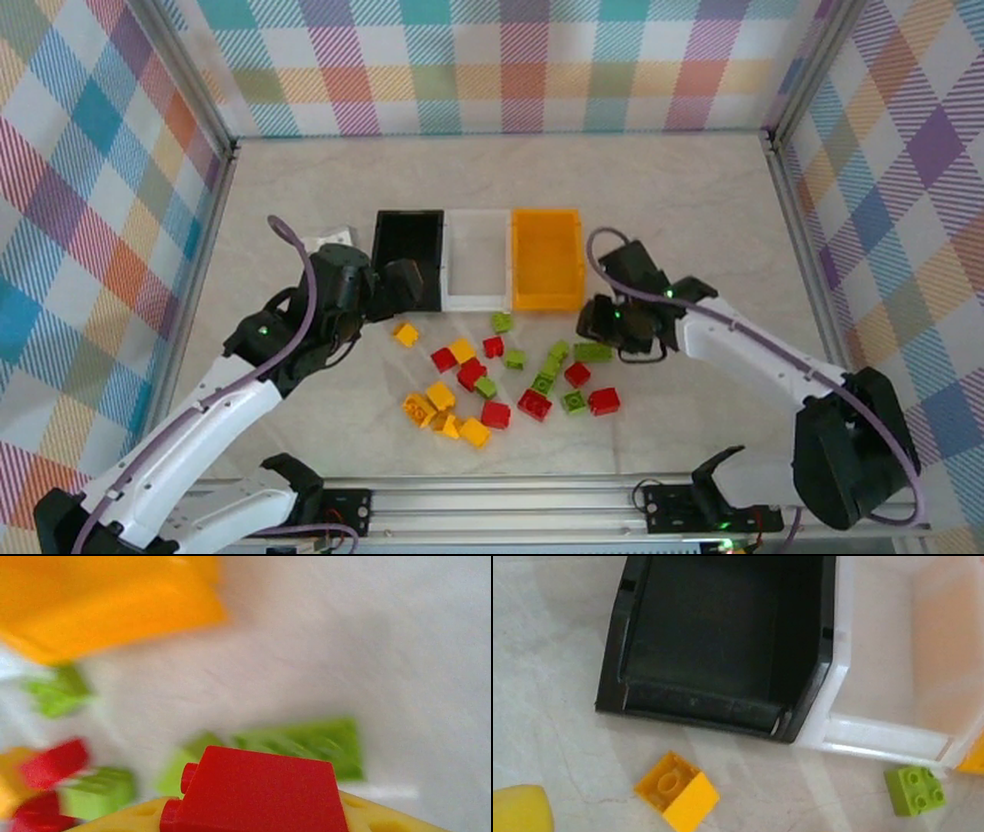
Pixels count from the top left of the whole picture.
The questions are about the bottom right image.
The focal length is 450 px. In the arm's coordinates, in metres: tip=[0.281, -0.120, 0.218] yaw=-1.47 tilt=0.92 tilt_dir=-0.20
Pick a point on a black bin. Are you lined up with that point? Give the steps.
Black bin: pixel (715, 706)
Going straight down, the gripper lands at: (647, 824)
Error right in the picture ≈ 0.027 m
Error up in the picture ≈ 0.064 m
Picture right, in the arm's axes = (cos(yaw), sin(yaw)) = (cos(-1.47), sin(-1.47)) = (0.101, -0.995)
Picture up, in the arm's axes = (-sin(yaw), cos(yaw)) = (0.995, 0.101)
Move = error right × picture right + error up × picture up = 0.027 × (0.101, -0.995) + 0.064 × (0.995, 0.101) = (0.066, -0.020) m
New position = tip + move = (0.281, -0.120) + (0.066, -0.020) = (0.347, -0.140) m
Distance to move = √(0.066² + (-0.020)²) = 0.069 m
Lined up (within 0.02 m)? 0.069 ≥ 0.02, so no
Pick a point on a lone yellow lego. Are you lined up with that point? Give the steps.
Lone yellow lego: pixel (678, 792)
Going straight down, the gripper lands at: (647, 824)
Error right in the picture ≈ 0.012 m
Error up in the picture ≈ 0.017 m
Picture right, in the arm's axes = (cos(yaw), sin(yaw)) = (cos(-1.47), sin(-1.47)) = (0.101, -0.995)
Picture up, in the arm's axes = (-sin(yaw), cos(yaw)) = (0.995, 0.101)
Move = error right × picture right + error up × picture up = 0.012 × (0.101, -0.995) + 0.017 × (0.995, 0.101) = (0.018, -0.010) m
New position = tip + move = (0.281, -0.120) + (0.018, -0.010) = (0.299, -0.130) m
Distance to move = √(0.018² + (-0.010)²) = 0.021 m
Lined up (within 0.02 m)? 0.021 ≥ 0.02, so no
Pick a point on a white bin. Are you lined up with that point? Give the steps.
White bin: pixel (887, 740)
Going straight down, the gripper lands at: (647, 824)
Error right in the picture ≈ 0.142 m
Error up in the picture ≈ 0.050 m
Picture right, in the arm's axes = (cos(yaw), sin(yaw)) = (cos(-1.47), sin(-1.47)) = (0.101, -0.995)
Picture up, in the arm's axes = (-sin(yaw), cos(yaw)) = (0.995, 0.101)
Move = error right × picture right + error up × picture up = 0.142 × (0.101, -0.995) + 0.050 × (0.995, 0.101) = (0.064, -0.136) m
New position = tip + move = (0.281, -0.120) + (0.064, -0.136) = (0.345, -0.256) m
Distance to move = √(0.064² + (-0.136)²) = 0.150 m
Lined up (within 0.02 m)? 0.150 ≥ 0.02, so no
